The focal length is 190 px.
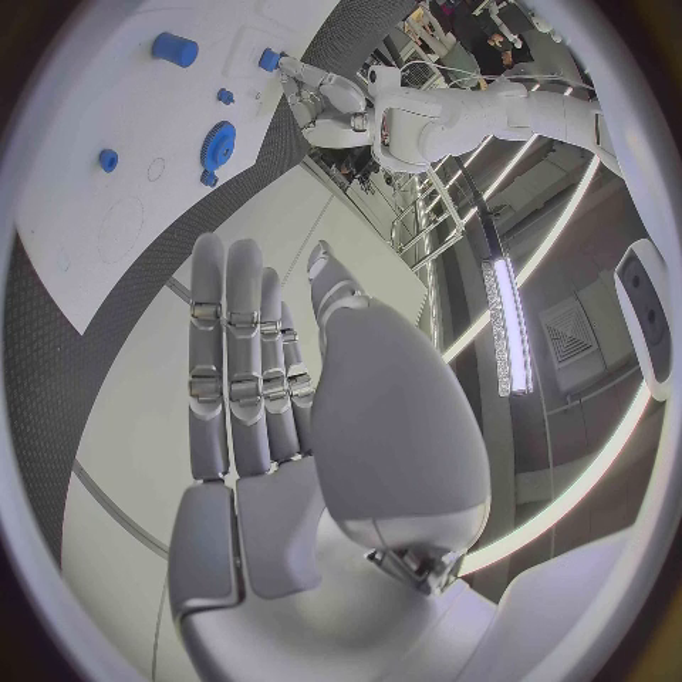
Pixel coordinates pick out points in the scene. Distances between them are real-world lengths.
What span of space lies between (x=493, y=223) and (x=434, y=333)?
1502mm

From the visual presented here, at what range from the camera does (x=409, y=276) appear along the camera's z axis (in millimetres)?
1246

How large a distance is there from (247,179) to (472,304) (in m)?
2.31

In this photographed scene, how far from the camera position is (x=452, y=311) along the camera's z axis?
202.8 centimetres

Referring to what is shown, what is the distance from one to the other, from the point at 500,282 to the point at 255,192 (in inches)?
30.88

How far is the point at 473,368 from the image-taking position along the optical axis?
1.62m

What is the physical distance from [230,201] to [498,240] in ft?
2.62

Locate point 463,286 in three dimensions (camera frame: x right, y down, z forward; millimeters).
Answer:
(1595, -535, 1999)

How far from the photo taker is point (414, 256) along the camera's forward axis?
2.36 m

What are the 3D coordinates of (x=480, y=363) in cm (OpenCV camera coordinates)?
(145.7, 17.8, 156.6)

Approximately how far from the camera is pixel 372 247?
1183 mm

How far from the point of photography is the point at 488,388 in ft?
4.70

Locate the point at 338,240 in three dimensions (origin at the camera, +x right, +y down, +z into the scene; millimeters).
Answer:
(30, -511, 1161)

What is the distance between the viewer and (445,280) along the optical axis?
7.396 ft

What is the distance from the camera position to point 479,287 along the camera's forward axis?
182.2cm

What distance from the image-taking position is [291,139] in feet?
1.34
